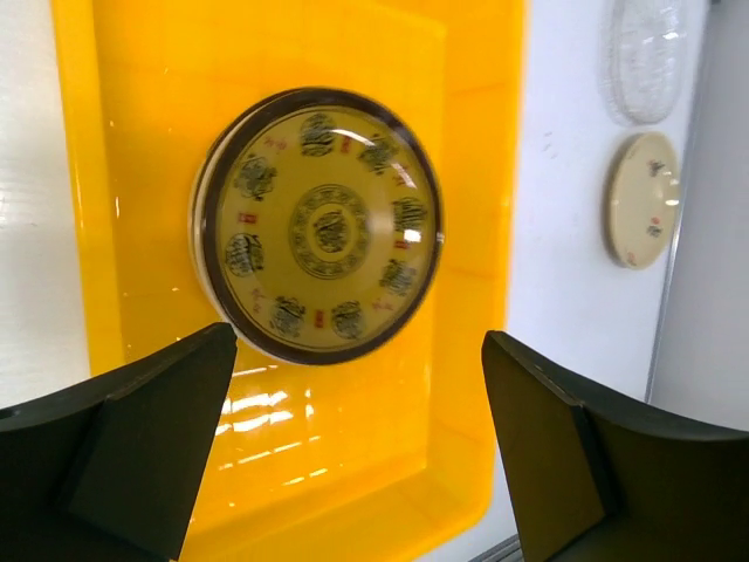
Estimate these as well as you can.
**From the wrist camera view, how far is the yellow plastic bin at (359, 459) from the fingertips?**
The gap is 0.218m.

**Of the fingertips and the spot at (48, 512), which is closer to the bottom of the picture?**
The spot at (48, 512) is closer to the bottom edge than the fingertips.

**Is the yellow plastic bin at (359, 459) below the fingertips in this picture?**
Yes.

